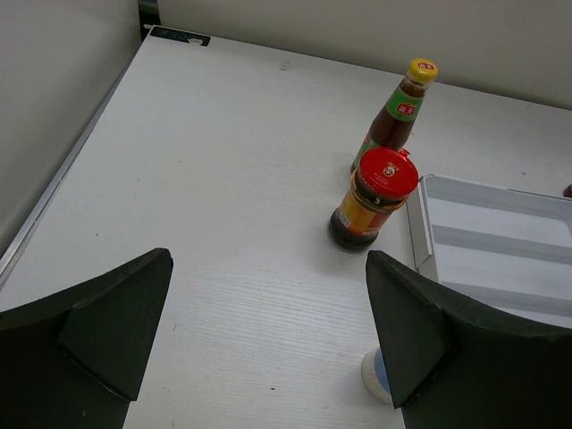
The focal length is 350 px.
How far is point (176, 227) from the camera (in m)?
0.446
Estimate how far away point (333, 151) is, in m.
0.560
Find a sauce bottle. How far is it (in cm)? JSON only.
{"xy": [399, 112], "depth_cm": 42.4}
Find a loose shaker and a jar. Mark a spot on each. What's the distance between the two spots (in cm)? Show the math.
Loose shaker: pixel (373, 374), depth ≈ 35.8 cm
Jar: pixel (375, 197), depth ≈ 36.7 cm
Offset in the image plane ≈ 18.2 cm
Depth offset = 36.7 − 35.8 = 0.9 cm
Total distance = √(offset in the image plane² + depth offset²) = √(18.2² + 0.9²) = 18.2 cm
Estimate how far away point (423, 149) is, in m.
0.595
